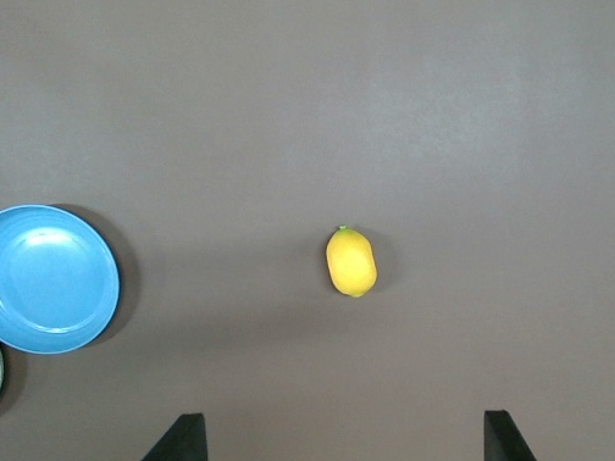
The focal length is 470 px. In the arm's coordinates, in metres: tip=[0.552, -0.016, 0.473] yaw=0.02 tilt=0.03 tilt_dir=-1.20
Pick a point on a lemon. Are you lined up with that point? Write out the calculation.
Lemon: at (348, 250)
Spot straight below the gripper: (362, 245)
Gap right in the image: about -0.018 m
Gap up in the image: about -0.005 m
Image right, in the arm's axes = (cos(yaw), sin(yaw)) = (cos(0.02), sin(0.02)) = (1.000, 0.020)
Image up, in the arm's axes = (-sin(yaw), cos(yaw)) = (-0.020, 1.000)
Move = gap right * image right + gap up * image up = -0.018 * (1.000, 0.020) + (-0.005) * (-0.020, 1.000) = (-0.018, -0.005) m
Goal = tip + move = (0.552, -0.016) + (-0.018, -0.005) = (0.534, -0.021) m
Length of the move = sqrt((-0.018)^2 + (-0.005)^2) = 0.019 m
Lined up (within 0.02 m)? 0.019 < 0.02, so yes
